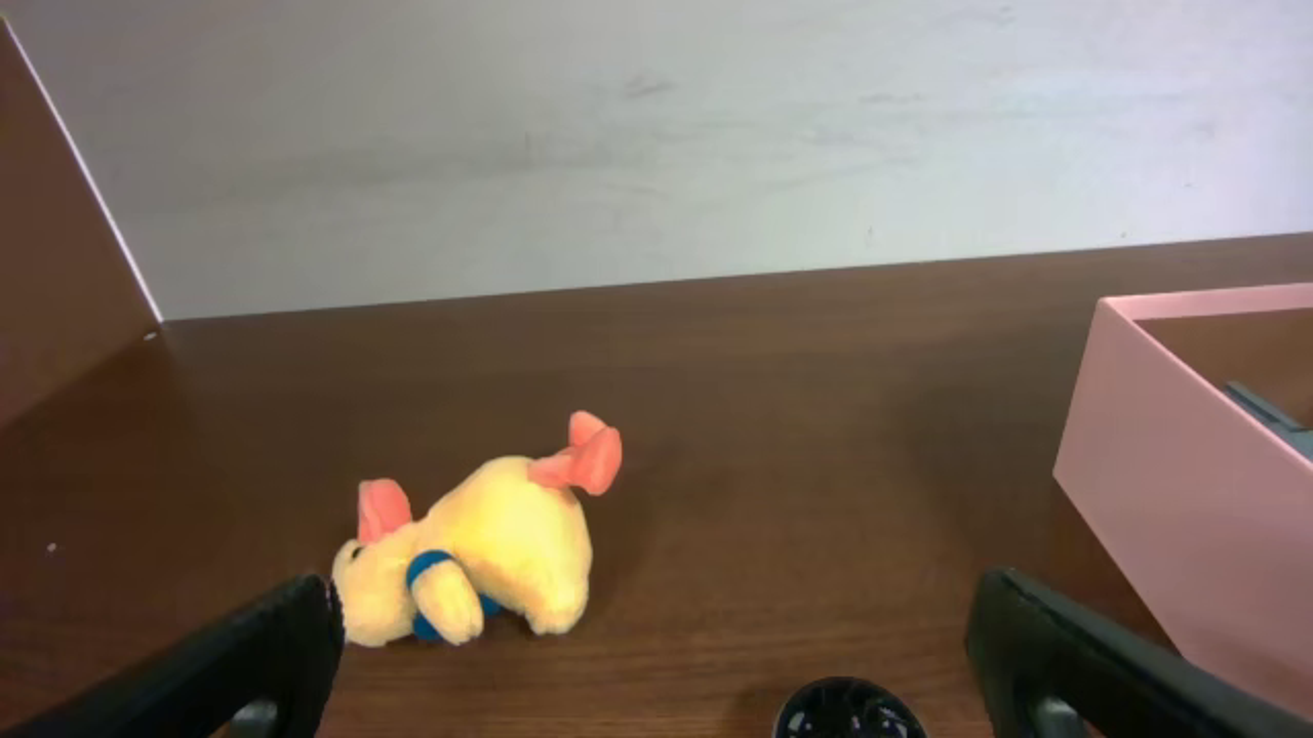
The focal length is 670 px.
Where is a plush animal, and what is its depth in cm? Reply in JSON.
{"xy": [495, 554], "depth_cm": 28.7}
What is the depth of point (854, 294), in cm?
56.4
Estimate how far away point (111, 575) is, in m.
0.359
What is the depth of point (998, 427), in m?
0.390
